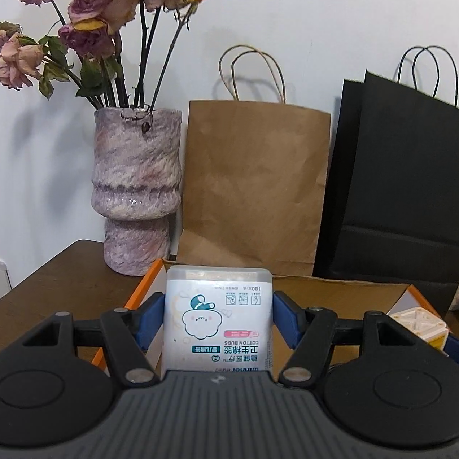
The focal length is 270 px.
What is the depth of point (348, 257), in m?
0.324
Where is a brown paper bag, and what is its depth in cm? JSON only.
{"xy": [256, 160], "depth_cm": 35.4}
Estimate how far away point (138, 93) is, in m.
0.287
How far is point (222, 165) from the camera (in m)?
0.369
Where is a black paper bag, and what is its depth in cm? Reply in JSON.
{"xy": [408, 181], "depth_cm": 28.1}
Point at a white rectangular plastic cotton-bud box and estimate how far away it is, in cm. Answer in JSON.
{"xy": [217, 323], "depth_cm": 12.8}
